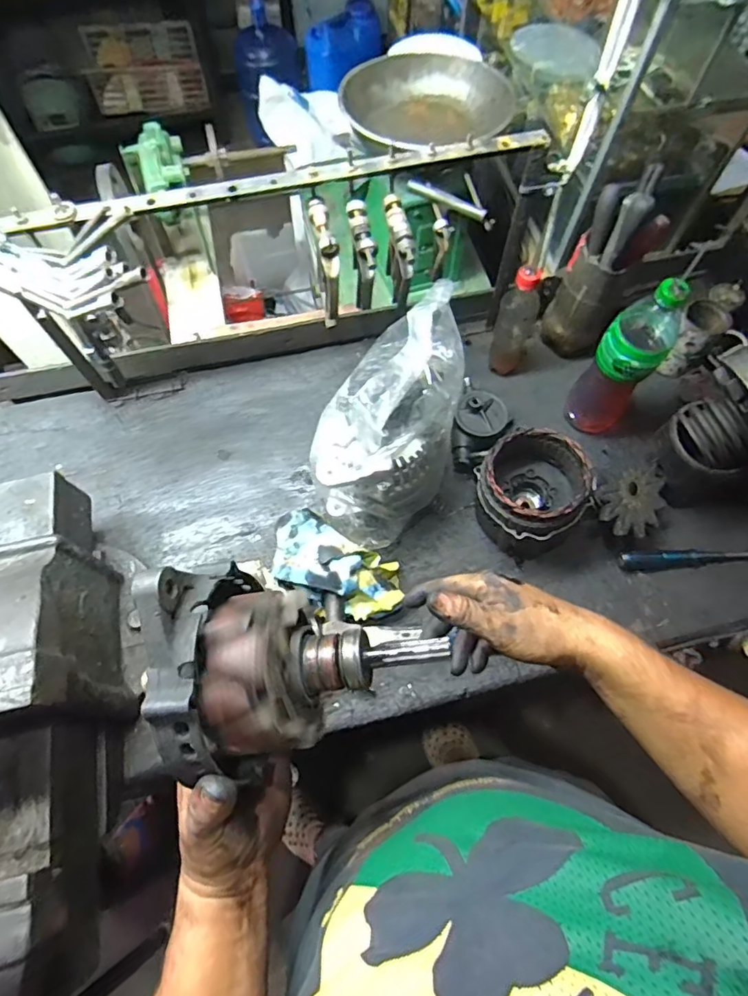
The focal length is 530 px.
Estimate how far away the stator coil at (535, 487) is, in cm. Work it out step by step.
Endpoints: (530, 428), (530, 559)
Physical span ≈ 17.9 cm
Span in pixels = 559 − 428 = 131 px
Depth = focal length × physical span ÷ span in pixels = 530 × 17.9 ÷ 131 = 72.4 cm
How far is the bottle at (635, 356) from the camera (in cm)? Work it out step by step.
Endpoints: (685, 279), (573, 428)
Physical span ≈ 24.8 cm
Span in pixels = √((685 − 573)² + (428 − 279)²) = 186 px
Depth = focal length × physical span ÷ span in pixels = 530 × 24.8 ÷ 186 = 70.7 cm
